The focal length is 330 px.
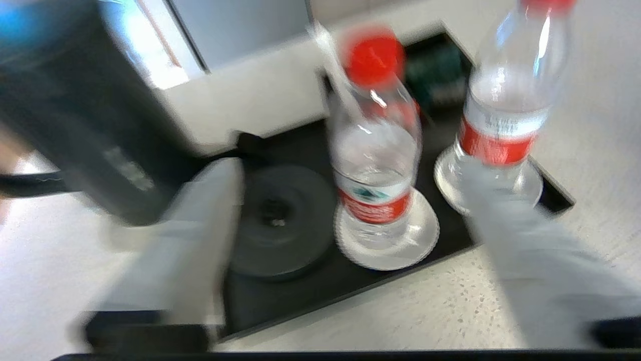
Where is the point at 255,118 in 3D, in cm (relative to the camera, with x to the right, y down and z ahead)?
(-10.8, -10.7, 51.3)

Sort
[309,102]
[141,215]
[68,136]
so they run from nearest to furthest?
[68,136], [141,215], [309,102]

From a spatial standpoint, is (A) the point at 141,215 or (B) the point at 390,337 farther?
(A) the point at 141,215

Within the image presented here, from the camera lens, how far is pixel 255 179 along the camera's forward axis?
43.6 centimetres

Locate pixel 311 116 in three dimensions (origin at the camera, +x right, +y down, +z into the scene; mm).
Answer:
(-18, -106, 494)

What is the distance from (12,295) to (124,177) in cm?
23.8

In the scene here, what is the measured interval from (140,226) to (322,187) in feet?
0.803

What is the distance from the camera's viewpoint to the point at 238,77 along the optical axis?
0.584 m

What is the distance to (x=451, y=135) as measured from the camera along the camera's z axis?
42.2 centimetres

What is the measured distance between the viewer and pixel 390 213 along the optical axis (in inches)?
10.33

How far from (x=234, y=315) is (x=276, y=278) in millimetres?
61

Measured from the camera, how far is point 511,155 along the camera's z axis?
0.948ft

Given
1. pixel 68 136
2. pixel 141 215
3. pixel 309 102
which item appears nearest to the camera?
pixel 68 136

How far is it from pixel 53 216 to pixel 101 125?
25.3cm

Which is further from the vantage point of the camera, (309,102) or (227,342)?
(309,102)

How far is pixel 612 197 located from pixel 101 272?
0.603 m

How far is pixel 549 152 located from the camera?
0.403m

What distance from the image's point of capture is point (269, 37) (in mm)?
1328

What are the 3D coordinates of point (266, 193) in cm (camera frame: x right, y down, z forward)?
(-7.3, 0.9, 41.6)

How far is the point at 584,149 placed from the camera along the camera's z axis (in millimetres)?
396

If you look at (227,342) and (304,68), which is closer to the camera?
(227,342)

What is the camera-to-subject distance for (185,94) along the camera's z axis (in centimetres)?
57.6

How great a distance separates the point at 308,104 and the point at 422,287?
315mm
